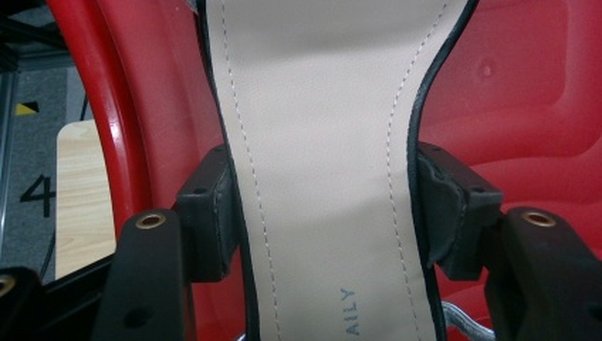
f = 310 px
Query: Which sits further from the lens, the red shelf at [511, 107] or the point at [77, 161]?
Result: The more distant is the point at [77, 161].
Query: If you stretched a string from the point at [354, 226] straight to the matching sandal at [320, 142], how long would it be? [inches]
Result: Best guess: 1.0 inches.
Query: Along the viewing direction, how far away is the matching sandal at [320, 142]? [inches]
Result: 3.2 inches.
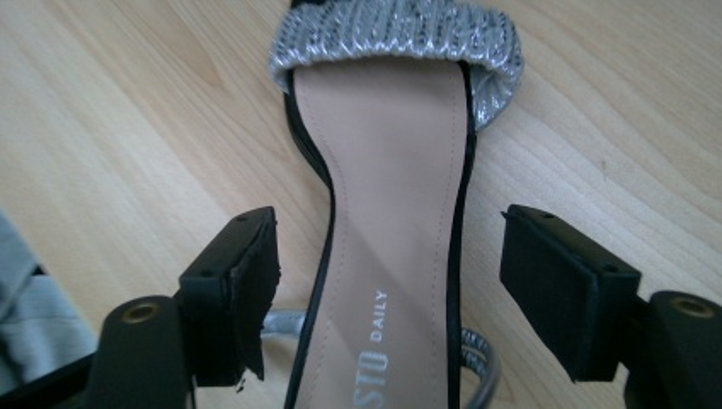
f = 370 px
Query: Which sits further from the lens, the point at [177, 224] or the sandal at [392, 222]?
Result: The more distant is the point at [177, 224].
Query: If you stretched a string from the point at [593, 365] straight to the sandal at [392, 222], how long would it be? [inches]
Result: Best guess: 3.1 inches.
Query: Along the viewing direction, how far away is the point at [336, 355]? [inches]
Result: 4.5 inches.
